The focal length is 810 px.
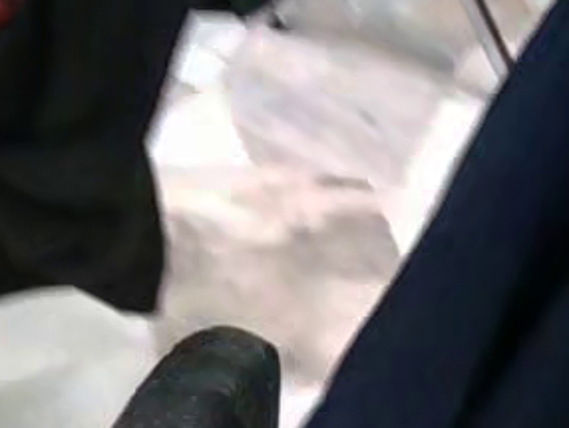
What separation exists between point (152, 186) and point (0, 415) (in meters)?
0.379

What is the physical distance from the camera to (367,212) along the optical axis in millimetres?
1022

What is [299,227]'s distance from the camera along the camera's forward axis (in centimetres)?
101.8

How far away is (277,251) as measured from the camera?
3.279 ft

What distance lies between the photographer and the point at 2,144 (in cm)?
59.8

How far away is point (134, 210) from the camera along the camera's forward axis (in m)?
0.673

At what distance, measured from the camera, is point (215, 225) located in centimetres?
103.4

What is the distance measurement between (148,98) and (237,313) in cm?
41.6

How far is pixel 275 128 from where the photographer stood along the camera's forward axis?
1.129 m

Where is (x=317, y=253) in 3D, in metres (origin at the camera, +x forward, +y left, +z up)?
(0.991, -0.040, -0.049)

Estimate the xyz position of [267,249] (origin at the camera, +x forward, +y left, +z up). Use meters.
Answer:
(1.001, 0.020, -0.045)

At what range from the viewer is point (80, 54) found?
0.548 metres

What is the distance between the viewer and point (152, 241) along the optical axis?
737mm

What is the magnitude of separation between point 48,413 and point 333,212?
40.6cm

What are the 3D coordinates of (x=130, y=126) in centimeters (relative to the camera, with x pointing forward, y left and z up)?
(60.0, 10.6, 6.0)
